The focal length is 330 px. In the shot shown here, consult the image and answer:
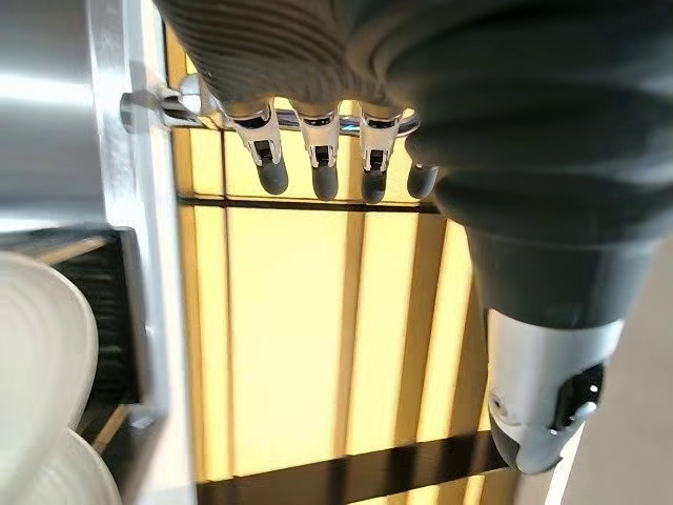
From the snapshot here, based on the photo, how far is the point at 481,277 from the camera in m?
0.069

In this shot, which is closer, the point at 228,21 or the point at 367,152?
the point at 228,21

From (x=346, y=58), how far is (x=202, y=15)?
29mm

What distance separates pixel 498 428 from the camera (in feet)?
0.279

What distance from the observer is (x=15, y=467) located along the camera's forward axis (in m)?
0.189

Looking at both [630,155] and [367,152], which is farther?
[367,152]

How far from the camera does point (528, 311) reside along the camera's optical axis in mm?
63

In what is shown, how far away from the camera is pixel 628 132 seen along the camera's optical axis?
4.3 cm

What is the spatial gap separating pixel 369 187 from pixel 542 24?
0.491 feet

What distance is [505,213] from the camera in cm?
5.5

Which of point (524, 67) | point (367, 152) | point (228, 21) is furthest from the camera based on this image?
point (367, 152)

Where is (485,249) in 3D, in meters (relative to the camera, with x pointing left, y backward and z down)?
(-0.027, -0.063, -0.004)

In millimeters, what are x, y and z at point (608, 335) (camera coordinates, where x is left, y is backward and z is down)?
(-51, -64, 12)

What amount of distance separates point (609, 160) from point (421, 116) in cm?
3.1

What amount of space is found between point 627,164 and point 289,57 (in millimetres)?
64

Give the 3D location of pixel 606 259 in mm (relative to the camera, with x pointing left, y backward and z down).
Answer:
(-42, -53, -2)

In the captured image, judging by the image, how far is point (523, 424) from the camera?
0.079m

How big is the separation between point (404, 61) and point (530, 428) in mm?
83

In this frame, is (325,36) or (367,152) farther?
(367,152)

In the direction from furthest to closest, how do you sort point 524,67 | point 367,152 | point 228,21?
point 367,152 → point 228,21 → point 524,67

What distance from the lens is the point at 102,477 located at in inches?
9.64

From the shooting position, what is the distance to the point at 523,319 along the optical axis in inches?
2.53
